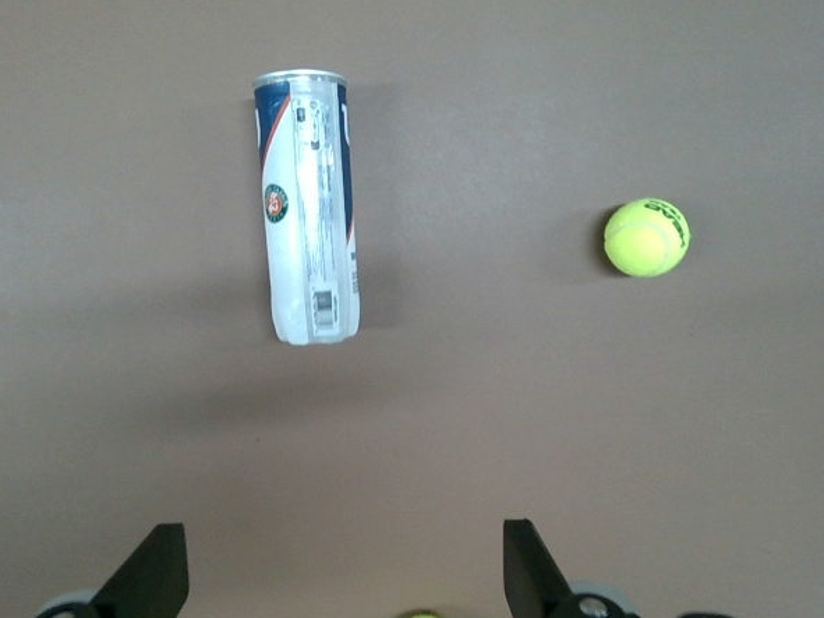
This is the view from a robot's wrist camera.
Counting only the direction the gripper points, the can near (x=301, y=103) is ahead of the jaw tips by 26.6 centimetres.
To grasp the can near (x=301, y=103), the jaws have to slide left.
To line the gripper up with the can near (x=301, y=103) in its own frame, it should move 4.6 centimetres to the left and 20.3 centimetres up.
